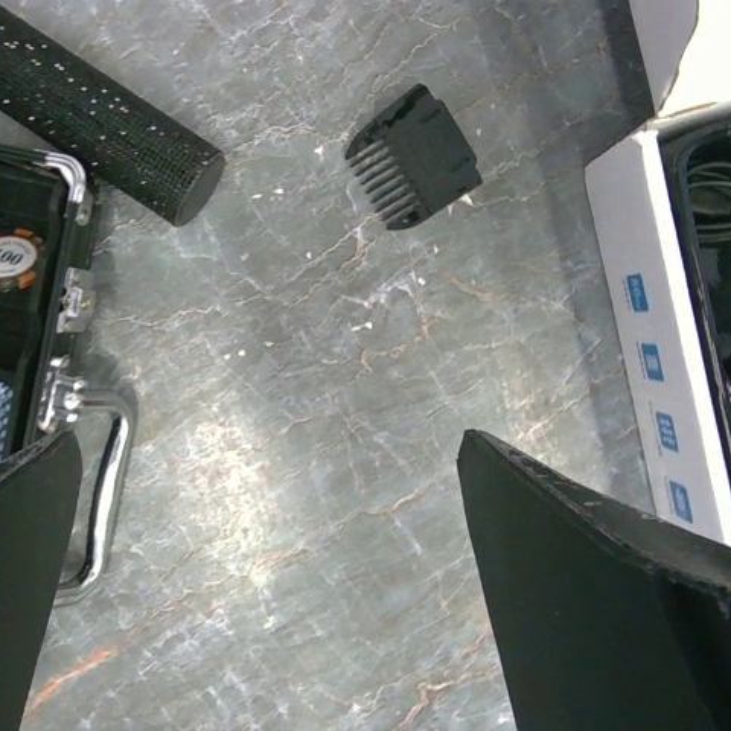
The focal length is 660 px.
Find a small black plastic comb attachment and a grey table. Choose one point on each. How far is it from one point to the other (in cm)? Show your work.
Small black plastic comb attachment: pixel (413, 156), depth ≈ 29.2 cm
Grey table: pixel (276, 335), depth ≈ 31.1 cm
Offset in the image plane ≈ 9.9 cm
Depth offset = 31.1 - 29.2 = 1.9 cm
Straight-line distance = √(offset in the image plane² + depth offset²) = √(9.9² + 1.9²) = 10.1 cm
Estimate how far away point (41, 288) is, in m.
0.277
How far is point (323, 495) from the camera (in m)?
0.314
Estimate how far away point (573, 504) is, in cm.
9.9
